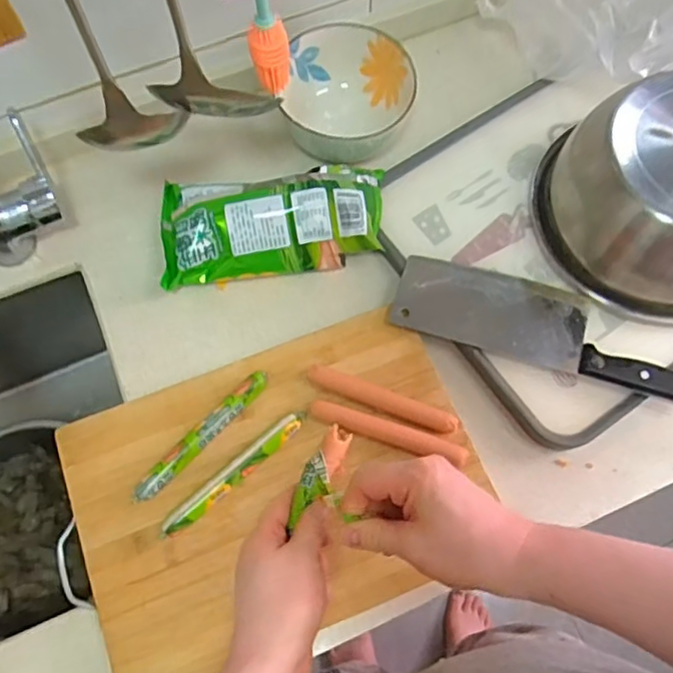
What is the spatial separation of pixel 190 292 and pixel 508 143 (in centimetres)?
38.8

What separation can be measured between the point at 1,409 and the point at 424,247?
615 mm

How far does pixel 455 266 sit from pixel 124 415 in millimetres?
355

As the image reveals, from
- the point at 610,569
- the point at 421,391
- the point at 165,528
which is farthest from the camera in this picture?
the point at 421,391

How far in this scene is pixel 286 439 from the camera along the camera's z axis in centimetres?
56.2

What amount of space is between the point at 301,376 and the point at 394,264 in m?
0.152

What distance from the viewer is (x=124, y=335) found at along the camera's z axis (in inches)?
24.54

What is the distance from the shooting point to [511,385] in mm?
586

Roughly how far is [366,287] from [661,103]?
0.317m

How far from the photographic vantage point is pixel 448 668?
425 mm

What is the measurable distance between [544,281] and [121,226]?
455 mm

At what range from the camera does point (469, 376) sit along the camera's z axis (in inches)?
23.51

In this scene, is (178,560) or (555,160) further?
(555,160)

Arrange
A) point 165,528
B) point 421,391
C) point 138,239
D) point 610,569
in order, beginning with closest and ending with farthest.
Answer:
1. point 610,569
2. point 165,528
3. point 421,391
4. point 138,239

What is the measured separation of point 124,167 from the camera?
0.692m

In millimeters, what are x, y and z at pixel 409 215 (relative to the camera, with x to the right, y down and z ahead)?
(77, -129, 650)

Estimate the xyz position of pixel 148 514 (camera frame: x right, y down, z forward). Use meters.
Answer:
(-0.169, 0.160, 0.548)

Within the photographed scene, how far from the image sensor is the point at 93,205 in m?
0.679

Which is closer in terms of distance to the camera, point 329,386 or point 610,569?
point 610,569

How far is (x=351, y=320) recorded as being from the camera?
2.023ft

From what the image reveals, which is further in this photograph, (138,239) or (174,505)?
(138,239)

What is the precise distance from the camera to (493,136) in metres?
0.687

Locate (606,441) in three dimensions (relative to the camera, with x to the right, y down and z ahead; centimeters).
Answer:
(25.9, 10.1, 58.6)
